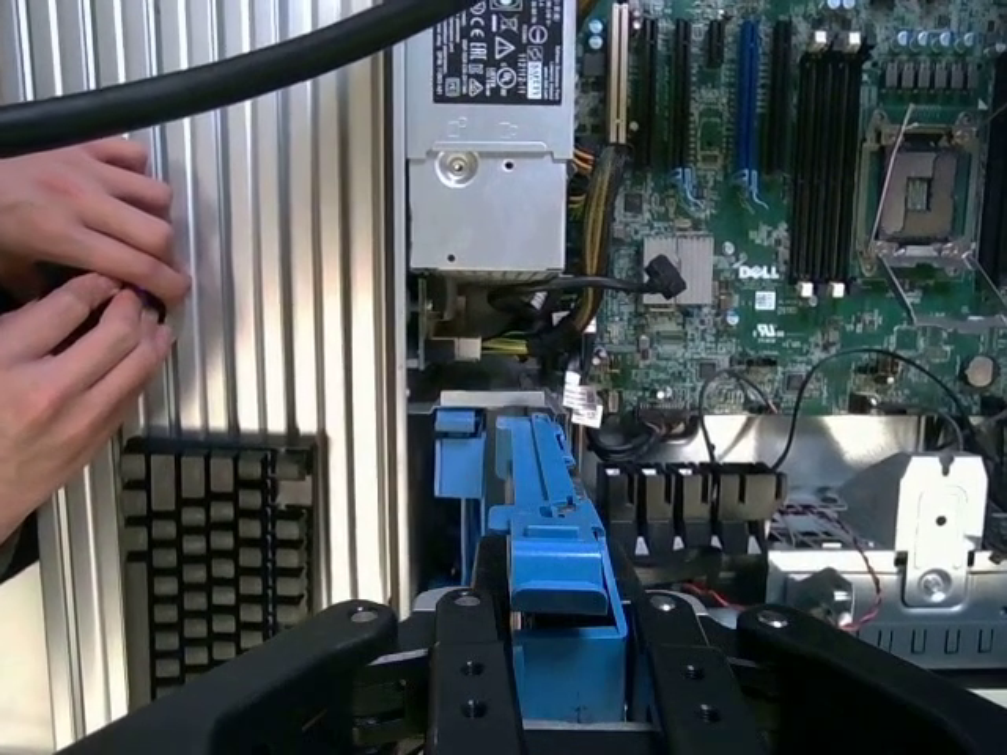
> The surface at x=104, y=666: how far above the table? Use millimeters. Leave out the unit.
0
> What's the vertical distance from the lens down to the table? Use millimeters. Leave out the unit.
421
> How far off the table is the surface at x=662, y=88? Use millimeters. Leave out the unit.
19
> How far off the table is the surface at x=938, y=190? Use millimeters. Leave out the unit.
17
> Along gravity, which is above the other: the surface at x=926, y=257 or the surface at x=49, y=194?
surface at x=49, y=194
